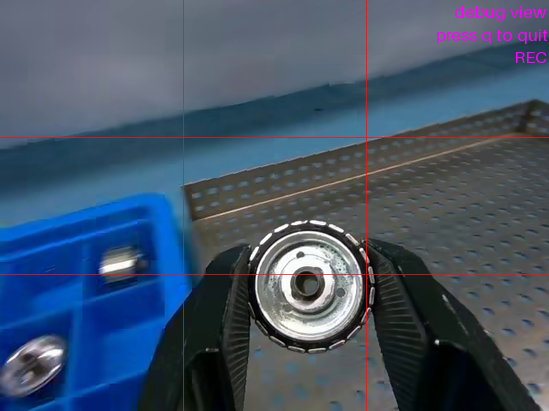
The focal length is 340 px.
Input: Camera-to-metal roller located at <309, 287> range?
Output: About 0.101m.
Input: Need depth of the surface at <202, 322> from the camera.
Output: About 0.068m.
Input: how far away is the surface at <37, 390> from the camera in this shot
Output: About 0.199m.
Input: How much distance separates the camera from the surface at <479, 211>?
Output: About 0.322m.
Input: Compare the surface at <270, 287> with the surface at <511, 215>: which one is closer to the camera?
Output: The surface at <270, 287>.
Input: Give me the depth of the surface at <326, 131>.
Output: About 0.469m.
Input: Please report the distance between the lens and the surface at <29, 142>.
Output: About 0.536m.
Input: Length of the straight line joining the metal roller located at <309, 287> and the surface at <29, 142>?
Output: About 0.607m.
